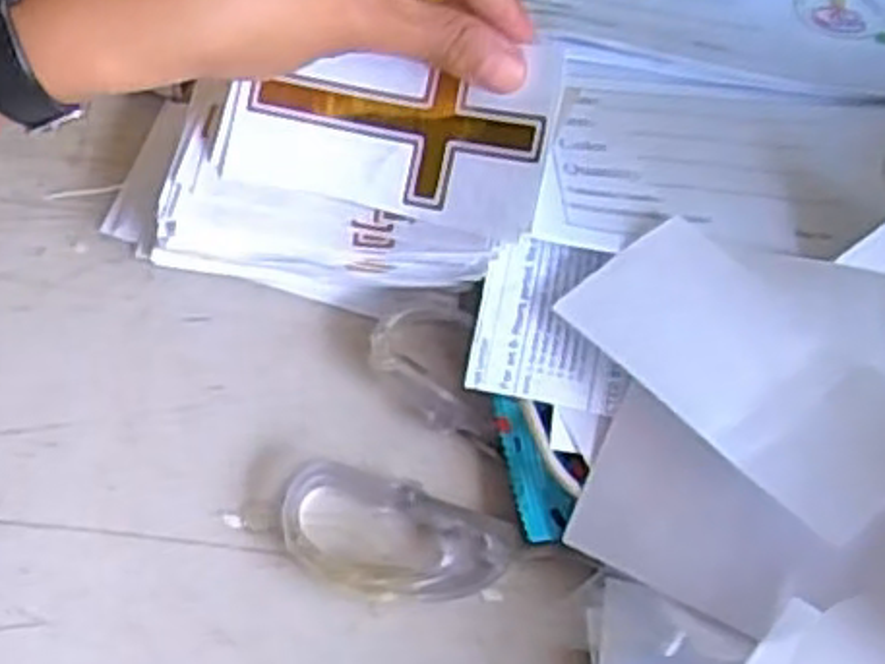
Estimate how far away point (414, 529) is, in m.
0.329
